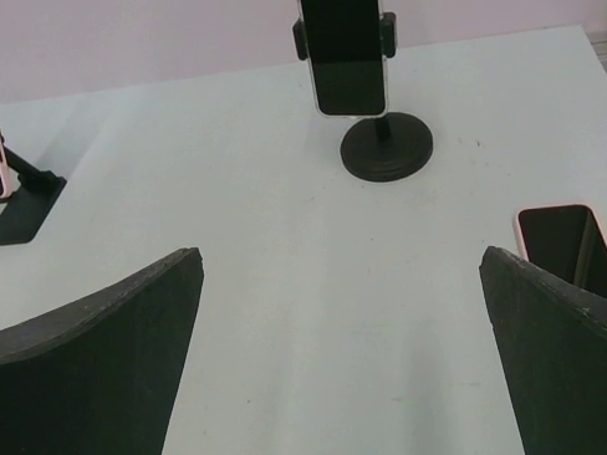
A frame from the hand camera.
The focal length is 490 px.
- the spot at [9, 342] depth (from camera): 83 mm
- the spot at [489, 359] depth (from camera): 389 mm
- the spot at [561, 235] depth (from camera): 430 mm
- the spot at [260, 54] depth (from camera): 759 mm
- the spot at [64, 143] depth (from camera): 776 mm
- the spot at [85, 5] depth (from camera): 743 mm
